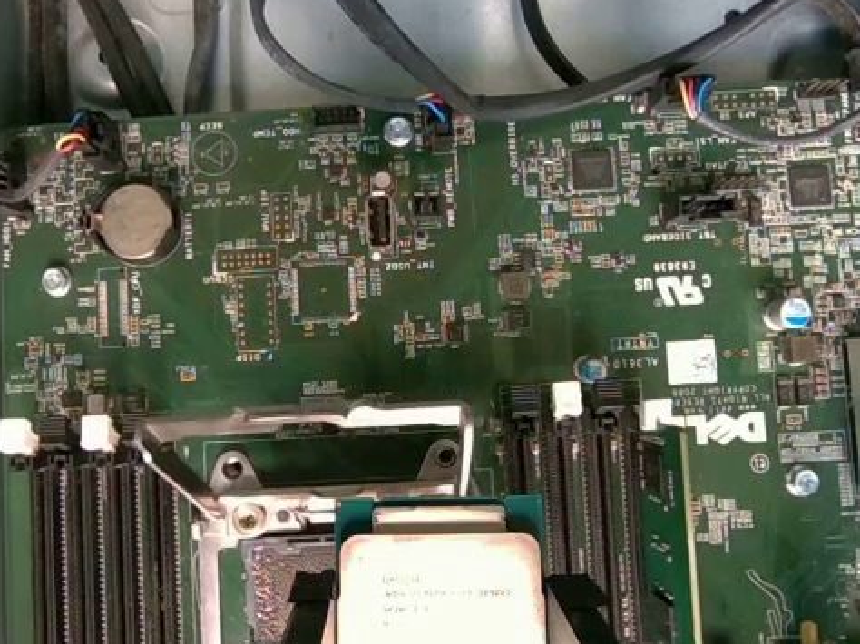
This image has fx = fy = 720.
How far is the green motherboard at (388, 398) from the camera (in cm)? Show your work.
True size ≈ 22.7 cm
Endpoints: (3, 413), (855, 381)
Size in the image = sqrt((855 - 3)^2 + (413 - 381)^2) = 853 px
Depth = focal length * true size / size in the image = 720 * 22.7 / 853 = 19.2 cm
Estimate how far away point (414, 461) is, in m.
0.188
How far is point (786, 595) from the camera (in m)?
0.185
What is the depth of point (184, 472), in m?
0.188
